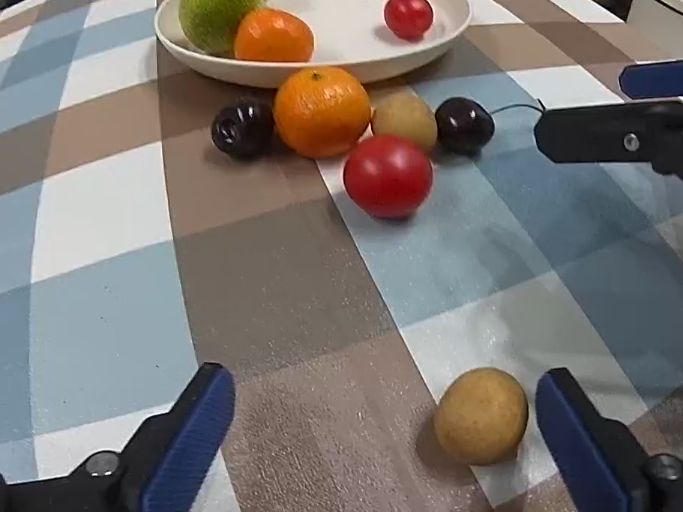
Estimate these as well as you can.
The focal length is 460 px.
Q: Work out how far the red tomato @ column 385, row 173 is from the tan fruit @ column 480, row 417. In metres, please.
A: Around 0.087 metres.
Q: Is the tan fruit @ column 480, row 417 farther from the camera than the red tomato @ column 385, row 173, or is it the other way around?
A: The red tomato is further.
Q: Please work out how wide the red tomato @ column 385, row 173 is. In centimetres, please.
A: 3.1 centimetres or so.
